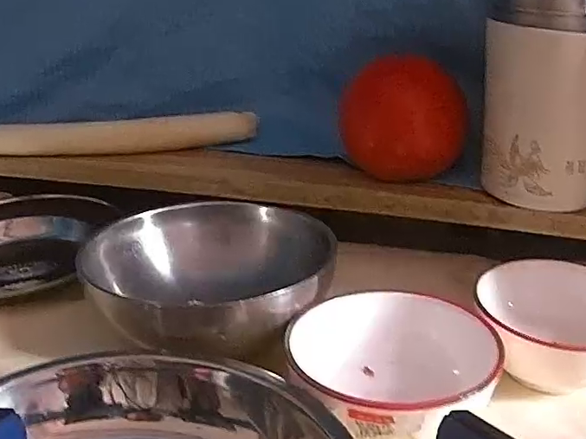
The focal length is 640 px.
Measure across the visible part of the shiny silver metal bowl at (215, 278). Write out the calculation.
True span ≈ 11.7 cm
Opposite edges: (77, 263), (326, 289)
Span in pixels = √((326 − 77)² + (289 − 263)²) = 250 px
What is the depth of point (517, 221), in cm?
29.8
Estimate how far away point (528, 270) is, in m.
0.302
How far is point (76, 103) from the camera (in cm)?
44.6
